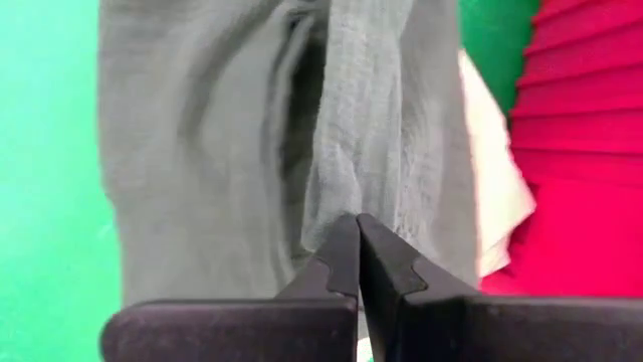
Is it the spot at (511, 217) or the spot at (187, 87) that's closer to the camera? Answer in JSON. Answer: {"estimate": "spot at (187, 87)"}
Between the spot at (517, 229) and the spot at (511, 217), how far is it (centimeters)? Answer in JSON. Answer: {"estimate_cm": 3.0}
Estimate the camera's range to the spot at (16, 176). Measure in centimeters. Answer in JSON. Answer: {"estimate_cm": 24.8}
Report the point-to-point distance between the spot at (187, 87) and the spot at (160, 132). Measure in centimeters. Answer in JSON. Answer: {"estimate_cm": 3.7}
In terms of distance to the camera, which is greater: the spot at (160, 132) or the spot at (577, 74)? Answer in JSON. Answer: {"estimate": "spot at (577, 74)"}
So how far away from us is the spot at (517, 229) in this picture (centimeters)? Answer in JSON. Answer: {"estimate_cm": 29.7}
